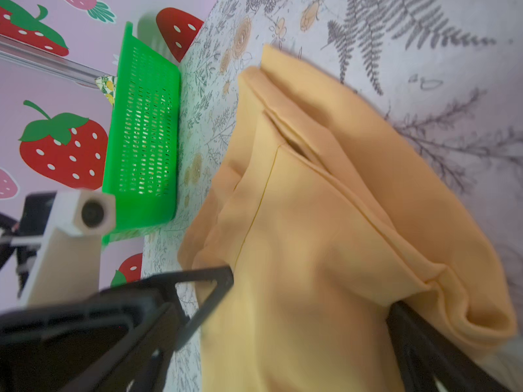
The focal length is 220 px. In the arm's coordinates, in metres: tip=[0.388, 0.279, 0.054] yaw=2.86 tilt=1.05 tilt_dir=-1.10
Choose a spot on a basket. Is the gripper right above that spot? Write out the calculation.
Basket: pixel (140, 165)
Where the gripper would land: (343, 302)
Gap right in the picture ≈ -0.319 m
Gap up in the picture ≈ 0.140 m
Picture right, in the arm's axes = (cos(yaw), sin(yaw)) = (cos(2.86), sin(2.86)) = (-0.961, 0.278)
Picture up, in the arm's axes = (-sin(yaw), cos(yaw)) = (-0.278, -0.961)
Move = gap right × picture right + gap up × picture up = -0.319 × (-0.961, 0.278) + 0.140 × (-0.278, -0.961) = (0.268, -0.223) m
New position = tip + move = (0.388, 0.279) + (0.268, -0.223) = (0.656, 0.056) m
Length of the move = √(0.268² + (-0.223)²) = 0.349 m
Lined up (within 0.02 m)? 0.349 ≥ 0.02, so no
